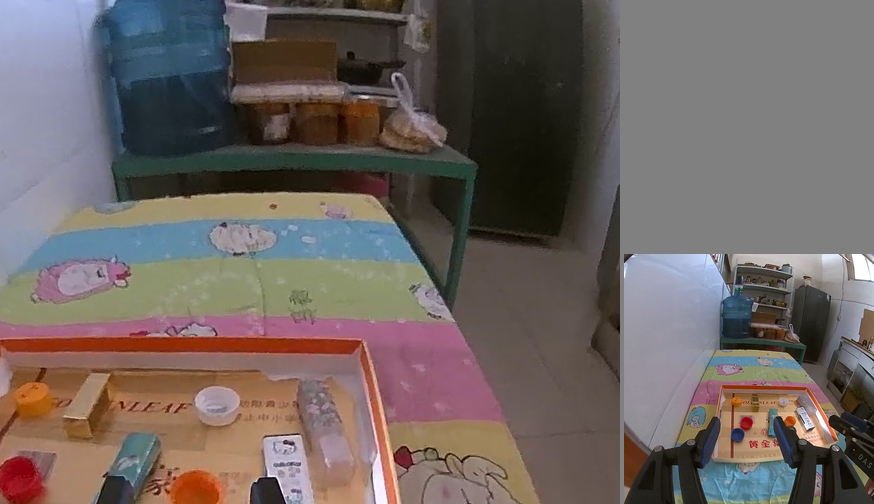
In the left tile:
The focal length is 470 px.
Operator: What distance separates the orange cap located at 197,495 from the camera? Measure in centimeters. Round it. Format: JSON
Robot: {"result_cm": 23}
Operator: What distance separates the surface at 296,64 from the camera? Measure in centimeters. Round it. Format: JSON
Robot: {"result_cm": 108}
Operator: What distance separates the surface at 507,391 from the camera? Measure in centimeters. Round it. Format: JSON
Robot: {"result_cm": 116}
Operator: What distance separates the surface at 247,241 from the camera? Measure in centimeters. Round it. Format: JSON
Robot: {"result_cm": 59}
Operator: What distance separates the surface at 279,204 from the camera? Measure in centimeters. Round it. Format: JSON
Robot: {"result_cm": 72}
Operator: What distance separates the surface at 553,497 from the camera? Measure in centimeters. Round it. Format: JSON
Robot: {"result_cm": 84}
